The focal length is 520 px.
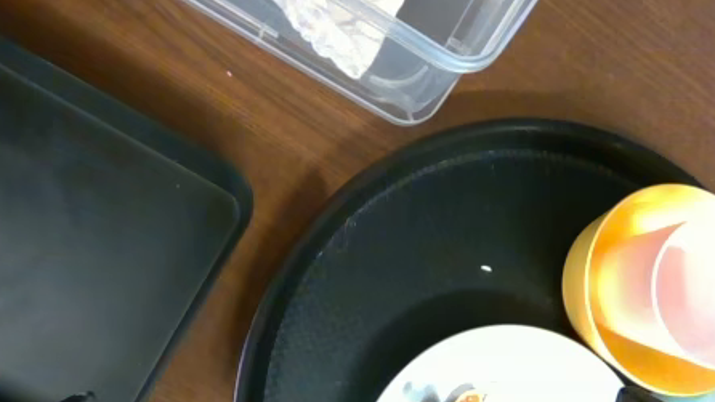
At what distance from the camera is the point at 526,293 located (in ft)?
1.068

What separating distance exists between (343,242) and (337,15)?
0.440ft

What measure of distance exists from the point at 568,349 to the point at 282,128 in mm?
217

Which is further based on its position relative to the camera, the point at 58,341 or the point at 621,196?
the point at 621,196

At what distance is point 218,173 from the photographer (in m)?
0.304

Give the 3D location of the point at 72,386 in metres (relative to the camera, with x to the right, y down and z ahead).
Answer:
(-0.158, 0.103, 0.281)

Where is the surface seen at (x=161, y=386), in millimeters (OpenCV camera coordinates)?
(-111, 105, 289)

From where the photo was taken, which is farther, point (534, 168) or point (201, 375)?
point (534, 168)

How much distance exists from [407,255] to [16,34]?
264 millimetres

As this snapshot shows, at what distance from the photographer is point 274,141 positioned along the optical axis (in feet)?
1.051

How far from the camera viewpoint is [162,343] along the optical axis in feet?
0.955

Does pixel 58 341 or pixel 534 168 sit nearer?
pixel 58 341

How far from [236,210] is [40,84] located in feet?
0.431

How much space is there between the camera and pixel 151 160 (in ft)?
1.001

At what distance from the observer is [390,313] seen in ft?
1.023

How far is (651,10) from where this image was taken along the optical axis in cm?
37.5

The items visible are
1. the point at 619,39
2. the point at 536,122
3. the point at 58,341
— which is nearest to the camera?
the point at 58,341

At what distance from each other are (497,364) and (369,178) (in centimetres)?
13.6

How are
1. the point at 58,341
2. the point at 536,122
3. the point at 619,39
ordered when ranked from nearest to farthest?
the point at 58,341, the point at 536,122, the point at 619,39

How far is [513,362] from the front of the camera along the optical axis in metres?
0.308

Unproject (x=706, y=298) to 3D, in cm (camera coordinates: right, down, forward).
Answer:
(18.3, 5.1, 26.6)

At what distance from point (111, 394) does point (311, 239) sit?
141 mm

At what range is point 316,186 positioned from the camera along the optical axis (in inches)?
12.60
